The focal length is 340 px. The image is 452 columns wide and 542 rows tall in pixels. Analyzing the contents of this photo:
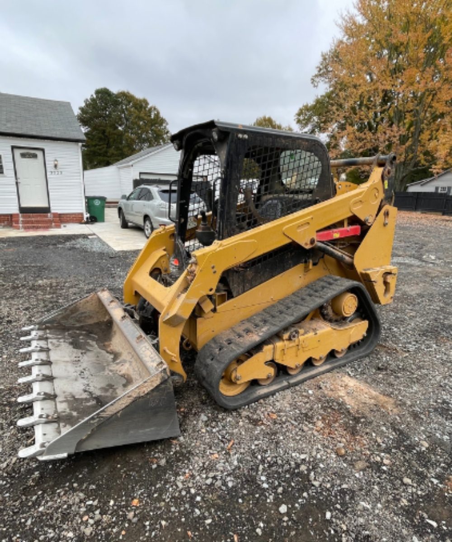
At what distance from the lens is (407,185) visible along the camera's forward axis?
30.8 meters

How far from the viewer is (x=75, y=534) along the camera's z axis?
1.85 metres

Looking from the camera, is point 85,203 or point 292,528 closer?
point 292,528

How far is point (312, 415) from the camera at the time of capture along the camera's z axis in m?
2.79

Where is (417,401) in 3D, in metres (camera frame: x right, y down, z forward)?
(1.71, 1.17, 3.02)

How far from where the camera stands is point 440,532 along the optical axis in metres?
1.88

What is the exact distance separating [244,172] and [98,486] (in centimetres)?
248

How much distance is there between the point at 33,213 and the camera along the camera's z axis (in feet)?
42.7

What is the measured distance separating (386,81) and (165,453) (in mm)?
23515

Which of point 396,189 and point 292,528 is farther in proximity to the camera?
point 396,189

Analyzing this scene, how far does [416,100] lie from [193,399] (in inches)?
964

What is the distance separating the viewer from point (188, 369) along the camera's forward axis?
11.3ft

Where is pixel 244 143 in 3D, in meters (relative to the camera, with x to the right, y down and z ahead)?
(0.15, -1.03, 2.73)

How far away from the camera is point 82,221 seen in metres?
14.2

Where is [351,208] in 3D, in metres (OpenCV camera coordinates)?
(1.23, -0.61, 3.32)

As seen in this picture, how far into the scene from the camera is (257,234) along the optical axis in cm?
275

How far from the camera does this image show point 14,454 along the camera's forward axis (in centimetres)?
236

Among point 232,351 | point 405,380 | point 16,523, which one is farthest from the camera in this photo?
point 405,380

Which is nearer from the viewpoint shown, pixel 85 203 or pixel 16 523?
pixel 16 523

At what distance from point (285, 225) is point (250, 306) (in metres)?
0.80

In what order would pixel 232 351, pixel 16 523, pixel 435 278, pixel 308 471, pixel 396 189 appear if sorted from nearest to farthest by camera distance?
pixel 16 523, pixel 308 471, pixel 232 351, pixel 435 278, pixel 396 189

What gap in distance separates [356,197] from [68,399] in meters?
3.09

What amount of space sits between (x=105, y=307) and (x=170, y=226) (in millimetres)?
1165
